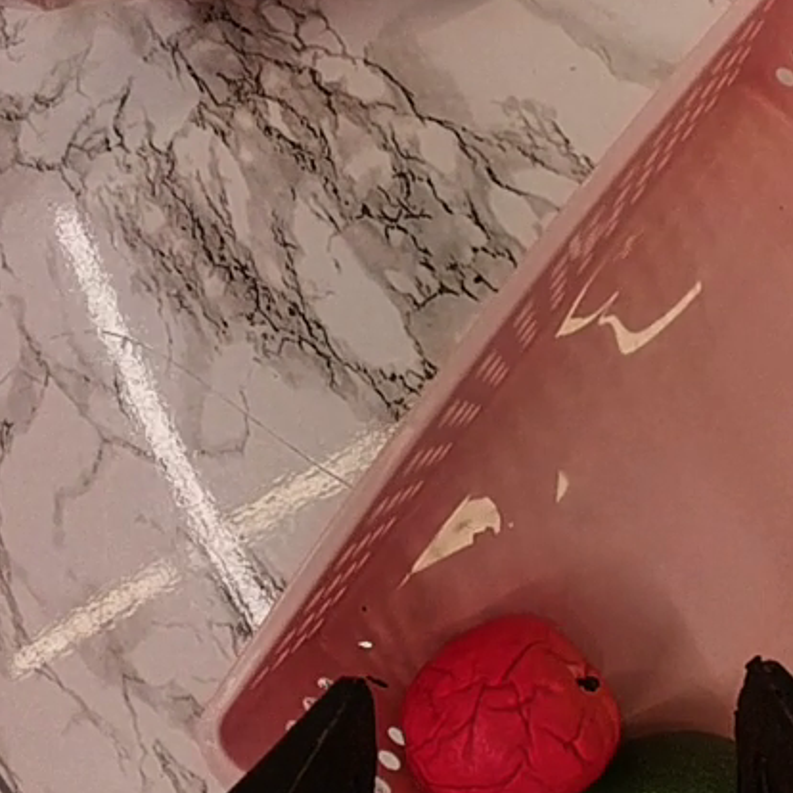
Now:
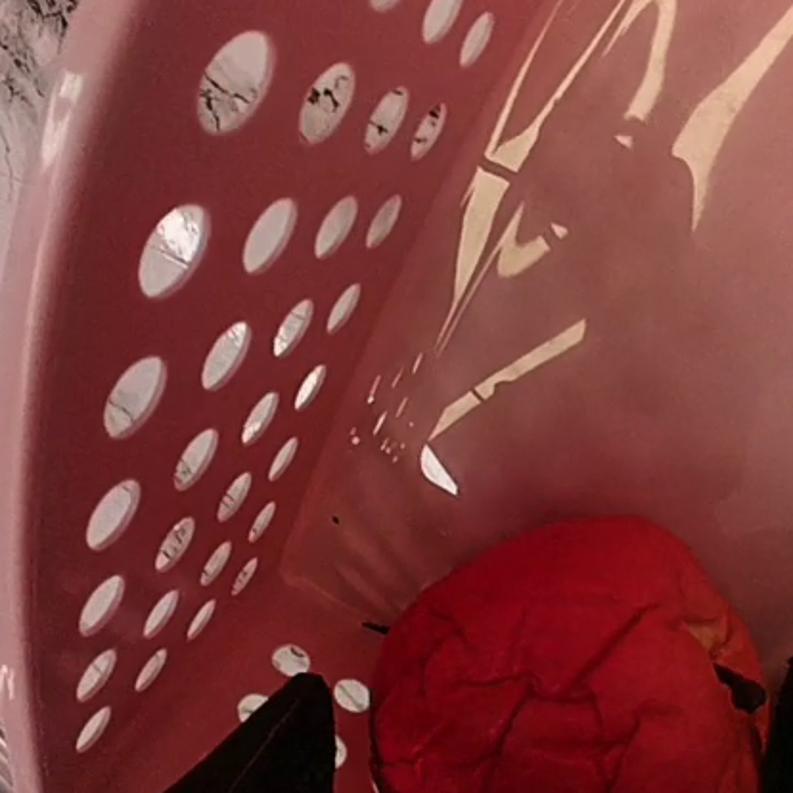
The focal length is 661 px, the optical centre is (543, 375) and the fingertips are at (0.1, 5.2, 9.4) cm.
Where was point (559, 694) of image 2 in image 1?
[498, 685]
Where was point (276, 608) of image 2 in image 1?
[316, 660]
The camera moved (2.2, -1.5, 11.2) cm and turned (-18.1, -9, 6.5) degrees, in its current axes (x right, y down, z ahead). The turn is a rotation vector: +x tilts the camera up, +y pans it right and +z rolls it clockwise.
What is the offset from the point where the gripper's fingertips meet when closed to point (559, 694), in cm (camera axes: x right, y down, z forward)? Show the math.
Match in image 1: (498, 685)
Lens distortion: too large to triangulate
Depth by eye ≈ 7.8 cm
Right of the camera ≈ 0.2 cm
Down from the camera ≈ 4.1 cm
Offset = (right, down, depth) − fingertips = (0.2, 4.1, 7.8) − (0.1, 5.2, 9.4) = (0.1, -1.1, -1.6) cm
Would closing now pinch that exact spot? maybe
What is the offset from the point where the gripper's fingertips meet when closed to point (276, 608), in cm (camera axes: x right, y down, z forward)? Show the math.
Match in image 1: (316, 660)
Lens distortion: large, but it mostly cancels out here
Corrected for the turn = (316, 660) rotated by (18.1, 9, -6.5) degrees = (459, 445)
Disparity in x = 459 − 276 = 183 px
Pixels from centre = 459 − 543 = -84 px
Depth = (focal length × move right − pixels from centre × move ahead) ÷ disparity = (661 × 2.2 − (-84) × 11.2) ÷ 183 = (1454.2 − (-940.8)) ÷ 183 = 2395 ÷ 183 = 13.1 cm
Right of the camera ≈ -5.9 cm
Down from the camera ≈ 5.1 cm
Offset = (right, down, depth) − fingertips = (-5.9, 5.1, 13.1) − (0.1, 5.2, 9.4) = (-6.0, -0.1, 3.7) cm
Would closing now pinch that exact spot? no
